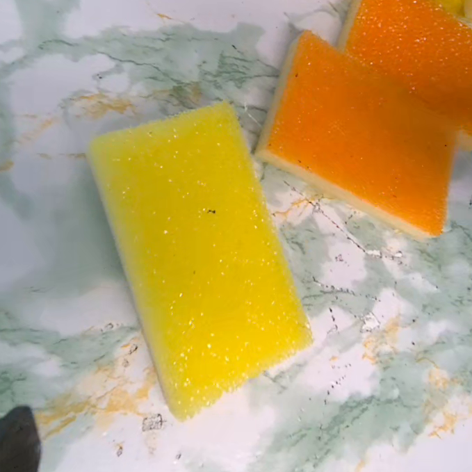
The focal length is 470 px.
Question: Does the pale yellow sponge at x=181, y=193 measure wider than 0.1 m across? (yes/no)
Answer: No

Question: For this image, determine the depth of the pale yellow sponge at x=181, y=193. Use m. Just the number.
Answer: 0.212

